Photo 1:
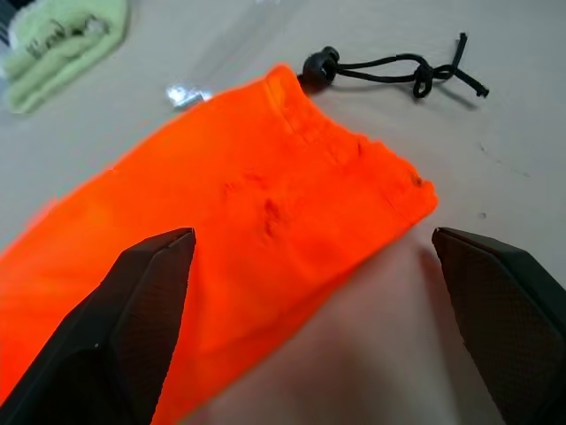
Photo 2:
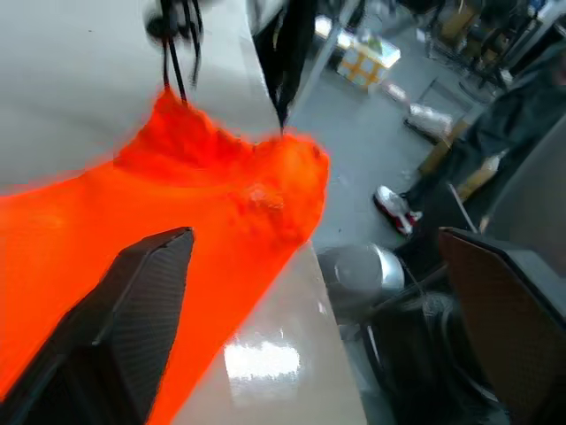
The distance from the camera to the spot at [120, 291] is 0.06 m.
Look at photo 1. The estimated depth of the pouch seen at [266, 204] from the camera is 0.11 m.
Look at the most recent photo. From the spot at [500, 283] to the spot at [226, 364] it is 0.13 m.
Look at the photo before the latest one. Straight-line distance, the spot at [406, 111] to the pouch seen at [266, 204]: 0.07 m.
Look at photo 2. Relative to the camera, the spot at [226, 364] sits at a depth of 0.17 m.
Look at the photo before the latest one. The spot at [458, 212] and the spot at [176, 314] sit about 0.08 m from each other.
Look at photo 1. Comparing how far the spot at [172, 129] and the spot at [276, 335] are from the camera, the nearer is the spot at [276, 335].
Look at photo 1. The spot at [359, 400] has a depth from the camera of 0.09 m.
